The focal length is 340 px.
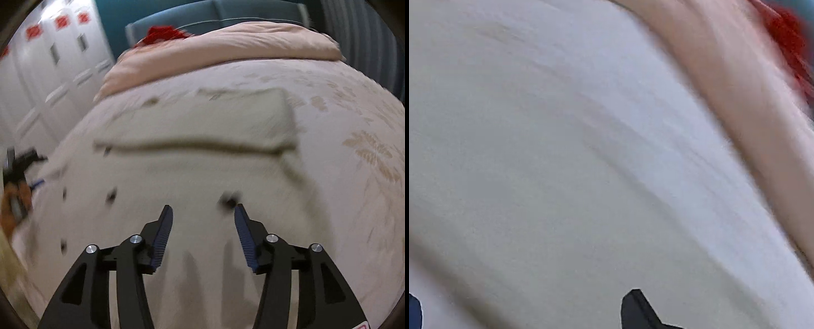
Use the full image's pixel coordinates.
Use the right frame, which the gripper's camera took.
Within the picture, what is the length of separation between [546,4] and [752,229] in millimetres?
396

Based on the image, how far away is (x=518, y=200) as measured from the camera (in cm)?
17.4

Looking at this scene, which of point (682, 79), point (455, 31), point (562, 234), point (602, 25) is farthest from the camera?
point (682, 79)

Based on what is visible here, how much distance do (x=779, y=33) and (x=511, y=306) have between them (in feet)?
3.637

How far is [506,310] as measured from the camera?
134 mm

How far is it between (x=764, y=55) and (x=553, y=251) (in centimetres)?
71.9

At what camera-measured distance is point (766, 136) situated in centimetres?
65.7

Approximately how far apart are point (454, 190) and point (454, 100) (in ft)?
0.199

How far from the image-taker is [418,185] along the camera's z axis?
0.134 meters

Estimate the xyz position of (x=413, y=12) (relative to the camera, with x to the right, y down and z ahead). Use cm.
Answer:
(-13.0, -11.3, 19.6)

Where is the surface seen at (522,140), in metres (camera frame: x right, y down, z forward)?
(-0.053, -0.015, 0.201)

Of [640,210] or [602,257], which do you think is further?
[640,210]

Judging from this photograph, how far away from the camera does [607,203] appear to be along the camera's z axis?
9.06 inches

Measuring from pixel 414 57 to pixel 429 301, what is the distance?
0.143 m

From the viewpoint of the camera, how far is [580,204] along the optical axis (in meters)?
0.208

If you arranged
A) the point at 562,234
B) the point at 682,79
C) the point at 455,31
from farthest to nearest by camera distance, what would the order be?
the point at 682,79, the point at 455,31, the point at 562,234

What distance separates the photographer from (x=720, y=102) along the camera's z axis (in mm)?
655

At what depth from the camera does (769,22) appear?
3.077 ft

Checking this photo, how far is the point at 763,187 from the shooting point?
26.15 inches

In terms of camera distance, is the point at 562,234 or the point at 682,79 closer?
the point at 562,234

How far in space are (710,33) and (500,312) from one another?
660 mm

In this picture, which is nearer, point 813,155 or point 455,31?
point 455,31

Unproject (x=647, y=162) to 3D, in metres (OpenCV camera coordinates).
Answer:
(0.032, -0.002, 0.307)
